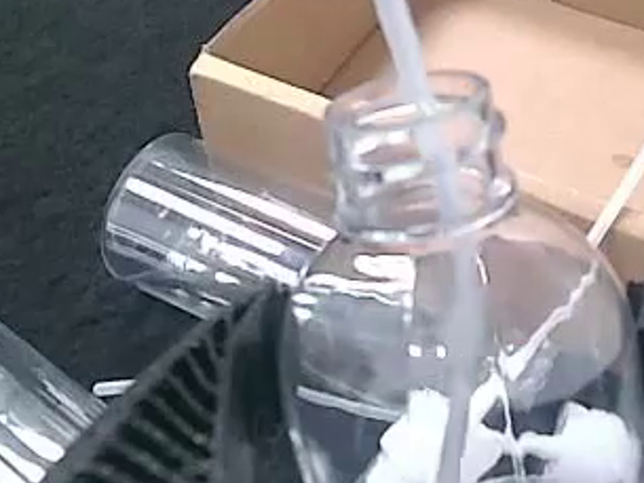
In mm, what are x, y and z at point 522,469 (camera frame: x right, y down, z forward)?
(24, 27, 114)

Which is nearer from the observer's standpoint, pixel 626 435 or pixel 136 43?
pixel 626 435

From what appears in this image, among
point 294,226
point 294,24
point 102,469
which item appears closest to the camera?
point 102,469

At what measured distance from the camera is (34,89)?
0.326 metres

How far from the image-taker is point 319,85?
1.047ft

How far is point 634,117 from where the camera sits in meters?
0.309

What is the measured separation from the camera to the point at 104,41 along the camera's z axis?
34.3 centimetres

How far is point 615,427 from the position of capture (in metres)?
0.113

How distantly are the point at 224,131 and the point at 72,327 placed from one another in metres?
0.065

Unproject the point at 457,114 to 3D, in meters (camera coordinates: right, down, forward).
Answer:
(0.015, -0.014, 0.105)

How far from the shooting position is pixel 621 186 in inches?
11.30

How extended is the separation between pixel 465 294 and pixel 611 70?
0.239 metres

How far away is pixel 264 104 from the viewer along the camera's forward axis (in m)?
0.245

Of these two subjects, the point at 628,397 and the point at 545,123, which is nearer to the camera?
the point at 628,397

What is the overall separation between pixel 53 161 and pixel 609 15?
0.666 ft

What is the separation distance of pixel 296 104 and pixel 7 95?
12.9 cm

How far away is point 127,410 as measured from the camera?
10.6cm
